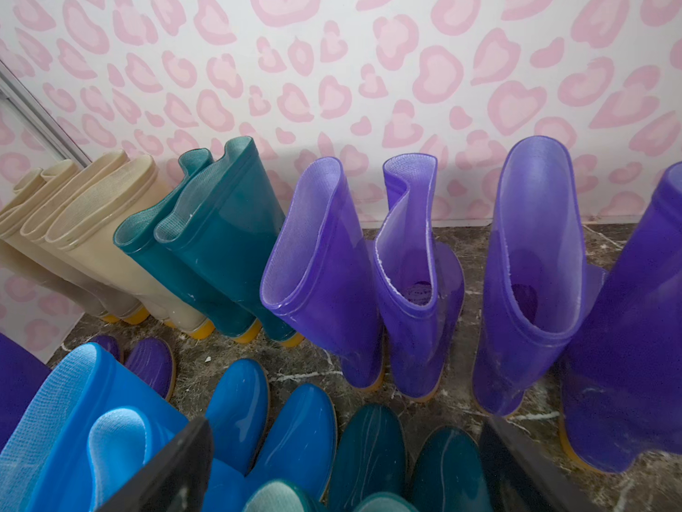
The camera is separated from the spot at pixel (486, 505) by 12in.
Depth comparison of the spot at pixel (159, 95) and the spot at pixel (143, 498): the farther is the spot at pixel (159, 95).
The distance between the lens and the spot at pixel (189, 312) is 20in.
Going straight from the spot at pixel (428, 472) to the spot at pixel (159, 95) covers 27in.
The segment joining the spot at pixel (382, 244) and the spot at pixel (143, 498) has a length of 8in.
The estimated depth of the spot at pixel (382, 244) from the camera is 9in.
